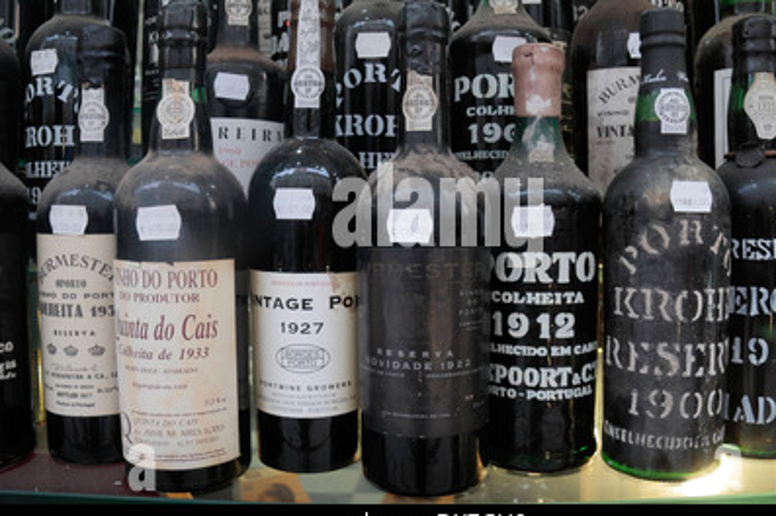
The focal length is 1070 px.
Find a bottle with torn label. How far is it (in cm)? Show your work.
Location: (180, 286)
Edge pixels: (180, 4), (184, 489)
Size in the image = sqrt((184 - 180)**2 + (489 - 4)**2) = 485 px
Physical size ~ 29.1 cm
Depth = focal length * physical size / size in the image = 1070 * 29.1 / 485 = 64.2 cm
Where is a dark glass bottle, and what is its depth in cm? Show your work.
Location: (417, 301)
Edge pixels: (421, 493), (425, 0)
Size in the image = sqrt((425 - 421)**2 + (493 - 0)**2) = 493 px
Physical size ~ 29.2 cm
Depth = focal length * physical size / size in the image = 1070 * 29.2 / 493 = 63.4 cm
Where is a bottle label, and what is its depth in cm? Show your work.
Location: (176, 362)
Edge pixels: (171, 264), (184, 468)
Size in the image = sqrt((184 - 171)**2 + (468 - 264)**2) = 204 px
Physical size ~ 12.2 cm
Depth = focal length * physical size / size in the image = 1070 * 12.2 / 204 = 64.0 cm
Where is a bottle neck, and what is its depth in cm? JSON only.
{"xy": [311, 65], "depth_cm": 68.0}
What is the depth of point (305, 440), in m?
0.665
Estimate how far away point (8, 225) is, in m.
0.685
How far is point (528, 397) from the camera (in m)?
0.665
